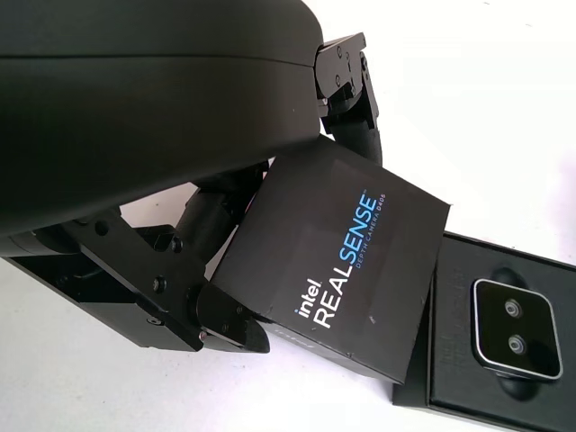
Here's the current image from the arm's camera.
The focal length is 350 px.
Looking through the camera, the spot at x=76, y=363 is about 171 mm away.
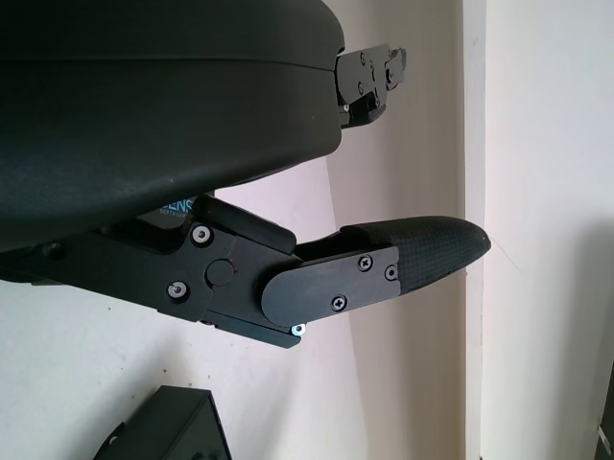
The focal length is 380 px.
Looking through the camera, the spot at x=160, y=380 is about 207 mm away.
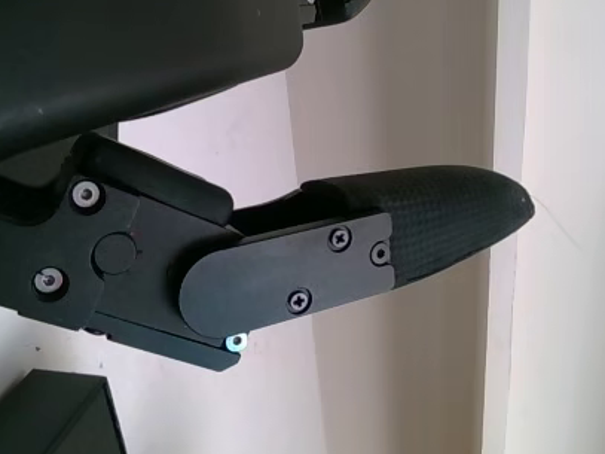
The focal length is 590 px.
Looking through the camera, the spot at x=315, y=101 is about 463 mm away.
